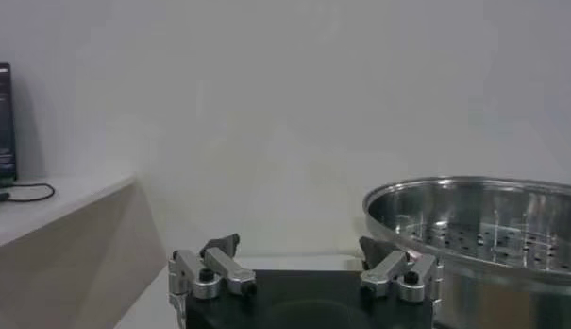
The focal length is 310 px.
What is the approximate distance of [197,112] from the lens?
675 millimetres

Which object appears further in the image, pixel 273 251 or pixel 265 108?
pixel 273 251

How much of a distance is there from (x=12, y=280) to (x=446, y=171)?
3.581 feet

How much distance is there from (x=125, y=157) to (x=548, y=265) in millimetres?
777

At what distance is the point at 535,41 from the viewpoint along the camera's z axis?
59.3 cm

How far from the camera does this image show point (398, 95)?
0.638m

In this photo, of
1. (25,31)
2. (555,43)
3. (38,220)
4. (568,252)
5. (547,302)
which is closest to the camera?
(547,302)

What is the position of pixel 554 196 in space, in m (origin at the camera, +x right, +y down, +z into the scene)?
(0.350, 0.041, 0.396)

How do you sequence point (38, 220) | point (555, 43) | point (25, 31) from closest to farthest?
point (38, 220) < point (555, 43) < point (25, 31)

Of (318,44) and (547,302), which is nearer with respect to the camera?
(547,302)

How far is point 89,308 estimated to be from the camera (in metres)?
0.804

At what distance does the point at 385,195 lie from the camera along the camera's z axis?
44.8cm

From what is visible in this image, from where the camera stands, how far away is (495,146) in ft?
2.104

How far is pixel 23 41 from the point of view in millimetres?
666

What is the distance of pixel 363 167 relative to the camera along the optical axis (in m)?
0.674

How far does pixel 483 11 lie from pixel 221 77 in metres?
0.534

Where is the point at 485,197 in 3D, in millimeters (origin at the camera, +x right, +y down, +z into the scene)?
(292, 47, 446)

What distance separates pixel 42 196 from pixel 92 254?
0.267 metres

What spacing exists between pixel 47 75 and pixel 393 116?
29.66 inches

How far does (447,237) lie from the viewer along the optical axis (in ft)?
1.445

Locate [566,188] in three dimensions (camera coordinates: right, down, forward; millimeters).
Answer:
(359, 31, 388)

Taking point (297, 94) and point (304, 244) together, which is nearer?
point (297, 94)

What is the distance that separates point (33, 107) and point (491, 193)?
3.001 ft
